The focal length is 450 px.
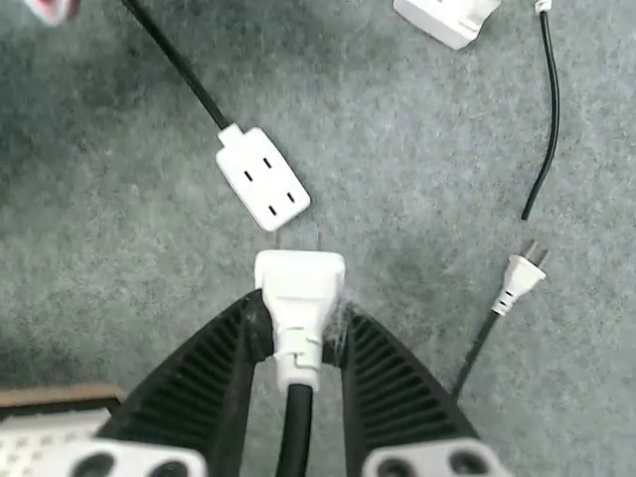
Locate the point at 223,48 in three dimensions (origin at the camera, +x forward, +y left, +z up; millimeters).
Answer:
(248, 50, 102)

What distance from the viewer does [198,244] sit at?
0.254m

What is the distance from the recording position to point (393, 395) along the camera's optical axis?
9.3 centimetres

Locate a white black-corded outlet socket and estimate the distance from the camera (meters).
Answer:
(263, 179), 0.242 meters

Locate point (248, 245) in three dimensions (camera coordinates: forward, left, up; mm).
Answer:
(264, 38, -7)

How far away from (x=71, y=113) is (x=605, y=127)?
34.9 cm

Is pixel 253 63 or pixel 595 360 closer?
pixel 253 63

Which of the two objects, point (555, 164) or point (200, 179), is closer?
point (200, 179)

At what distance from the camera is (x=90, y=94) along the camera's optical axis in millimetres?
227

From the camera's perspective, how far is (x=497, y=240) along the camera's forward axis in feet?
0.999

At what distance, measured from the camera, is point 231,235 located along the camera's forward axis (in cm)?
26.0

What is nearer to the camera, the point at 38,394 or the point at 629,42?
the point at 38,394

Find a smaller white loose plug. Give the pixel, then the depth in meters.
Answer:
(522, 278), 0.299 meters

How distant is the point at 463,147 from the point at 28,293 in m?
0.266

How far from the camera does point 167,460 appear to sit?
0.073m

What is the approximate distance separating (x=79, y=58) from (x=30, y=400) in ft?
0.575

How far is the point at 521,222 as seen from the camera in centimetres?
31.3

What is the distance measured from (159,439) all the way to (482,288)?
0.855 ft

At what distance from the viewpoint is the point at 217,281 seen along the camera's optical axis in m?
0.259
